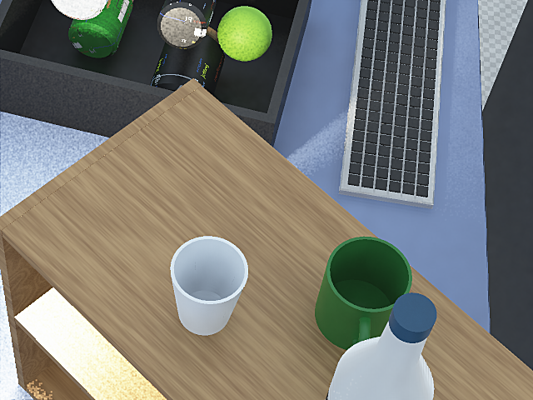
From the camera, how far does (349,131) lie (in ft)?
5.711

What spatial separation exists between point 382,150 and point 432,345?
597 mm

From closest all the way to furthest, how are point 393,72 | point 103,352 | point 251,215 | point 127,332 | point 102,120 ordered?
point 127,332
point 251,215
point 103,352
point 102,120
point 393,72

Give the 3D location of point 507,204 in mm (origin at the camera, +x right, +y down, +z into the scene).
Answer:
(420, 8, 2154)

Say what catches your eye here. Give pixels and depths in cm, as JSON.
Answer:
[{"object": "keyboard", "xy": [395, 102], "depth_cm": 177.7}, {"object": "cup", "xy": [207, 281], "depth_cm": 115.6}]

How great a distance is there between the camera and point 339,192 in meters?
1.692

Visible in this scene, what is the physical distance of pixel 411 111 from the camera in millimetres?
1768

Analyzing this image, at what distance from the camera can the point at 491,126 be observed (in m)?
2.345

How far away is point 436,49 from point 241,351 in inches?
32.81

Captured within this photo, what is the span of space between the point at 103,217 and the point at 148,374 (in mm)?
172

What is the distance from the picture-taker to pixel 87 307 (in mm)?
1149

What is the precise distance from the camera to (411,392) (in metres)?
0.897

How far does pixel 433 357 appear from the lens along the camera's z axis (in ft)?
3.796

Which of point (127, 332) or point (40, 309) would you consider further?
point (40, 309)

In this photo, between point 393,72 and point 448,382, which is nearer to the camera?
point 448,382

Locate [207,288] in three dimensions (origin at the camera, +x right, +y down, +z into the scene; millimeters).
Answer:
(-55, 84, 1165)

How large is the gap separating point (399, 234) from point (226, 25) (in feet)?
1.216

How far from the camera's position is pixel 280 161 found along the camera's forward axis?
1.262 m
